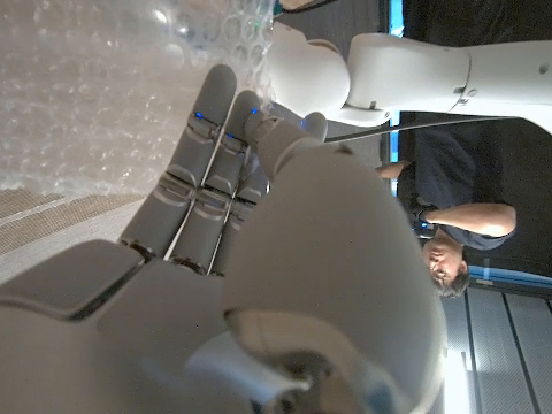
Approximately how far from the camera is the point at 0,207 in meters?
0.44

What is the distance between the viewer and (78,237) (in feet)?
1.80

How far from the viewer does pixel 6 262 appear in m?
0.45

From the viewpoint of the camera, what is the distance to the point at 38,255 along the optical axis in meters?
0.49

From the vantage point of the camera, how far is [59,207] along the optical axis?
51.8cm

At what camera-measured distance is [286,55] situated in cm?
29.4

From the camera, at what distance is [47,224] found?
1.643 ft

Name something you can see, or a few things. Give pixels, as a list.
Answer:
- person [449, 248]
